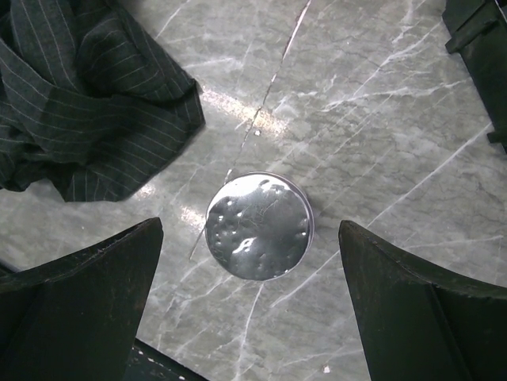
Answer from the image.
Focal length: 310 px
Question: How far is it, along the gripper's heading, from the fingertips to the black cloth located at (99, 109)? Roughly is fine.
Answer: about 145 mm

Question: Is the black cloth to your left, gripper-wise? Reply YES or NO.
Answer: YES

